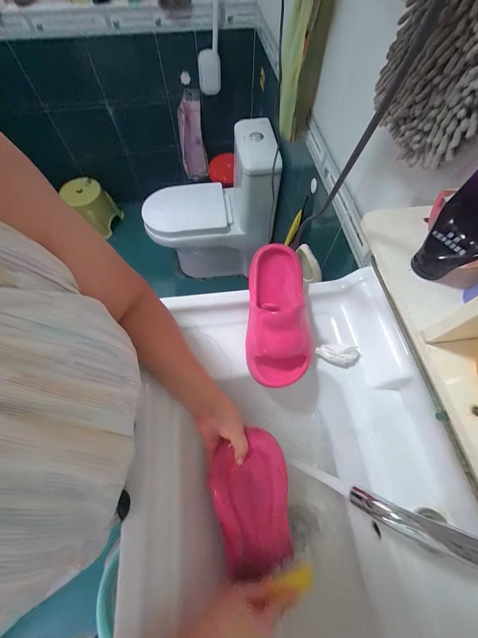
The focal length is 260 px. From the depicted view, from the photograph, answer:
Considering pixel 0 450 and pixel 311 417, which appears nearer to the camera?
pixel 0 450

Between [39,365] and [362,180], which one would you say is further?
[362,180]

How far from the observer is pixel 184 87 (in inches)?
54.48

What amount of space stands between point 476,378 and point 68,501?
368mm

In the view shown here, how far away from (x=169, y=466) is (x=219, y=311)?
27.5 cm

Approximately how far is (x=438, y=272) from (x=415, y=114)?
0.618 ft

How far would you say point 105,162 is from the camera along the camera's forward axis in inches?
66.28

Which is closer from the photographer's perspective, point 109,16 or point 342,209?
point 342,209

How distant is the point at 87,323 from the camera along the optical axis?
0.225 meters

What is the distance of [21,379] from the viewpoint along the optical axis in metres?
0.174

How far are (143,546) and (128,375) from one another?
0.259 m

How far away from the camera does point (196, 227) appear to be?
4.378 ft

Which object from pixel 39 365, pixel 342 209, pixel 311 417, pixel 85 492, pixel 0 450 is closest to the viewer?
pixel 0 450

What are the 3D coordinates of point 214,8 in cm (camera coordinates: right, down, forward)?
(-12.0, -152.5, 125.4)

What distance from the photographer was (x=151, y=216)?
4.206 feet

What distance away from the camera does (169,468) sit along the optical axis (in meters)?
0.409

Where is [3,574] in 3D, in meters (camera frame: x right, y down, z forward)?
(-0.152, 0.165, 0.164)

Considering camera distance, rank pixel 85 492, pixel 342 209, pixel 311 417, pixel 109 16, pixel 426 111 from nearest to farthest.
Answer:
pixel 85 492 → pixel 426 111 → pixel 311 417 → pixel 342 209 → pixel 109 16

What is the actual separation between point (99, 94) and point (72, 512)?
1.897 metres

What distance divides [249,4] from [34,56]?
1.037m

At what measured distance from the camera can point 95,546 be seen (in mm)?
263

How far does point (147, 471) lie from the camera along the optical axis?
0.402 metres

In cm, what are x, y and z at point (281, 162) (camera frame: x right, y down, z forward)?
(17.2, -63.7, 103.8)
